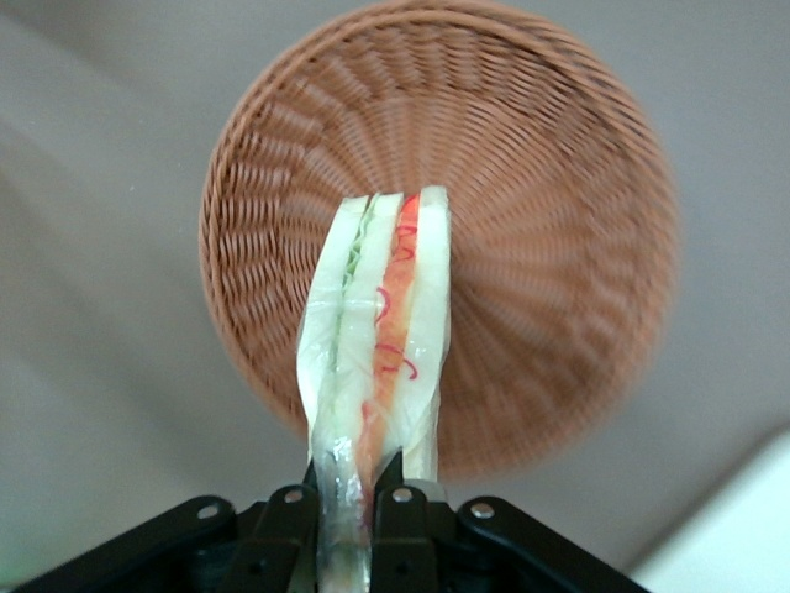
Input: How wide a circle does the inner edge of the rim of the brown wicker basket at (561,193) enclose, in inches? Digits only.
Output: 10.8
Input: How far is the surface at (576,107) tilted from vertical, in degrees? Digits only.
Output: 26
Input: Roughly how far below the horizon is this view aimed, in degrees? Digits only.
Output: 74
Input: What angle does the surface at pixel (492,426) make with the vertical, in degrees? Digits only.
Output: 42
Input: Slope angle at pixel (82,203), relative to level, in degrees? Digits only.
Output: 0
